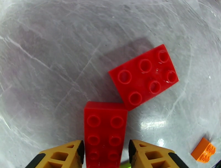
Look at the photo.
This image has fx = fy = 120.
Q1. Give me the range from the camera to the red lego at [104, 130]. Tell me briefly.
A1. 8.1 cm.

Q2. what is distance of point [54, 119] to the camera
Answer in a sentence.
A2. I'd say 10.0 cm.

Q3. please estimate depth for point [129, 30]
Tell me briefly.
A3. Approximately 9.0 cm.

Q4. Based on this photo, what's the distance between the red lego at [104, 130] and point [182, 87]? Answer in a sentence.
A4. That's roughly 8.6 cm.

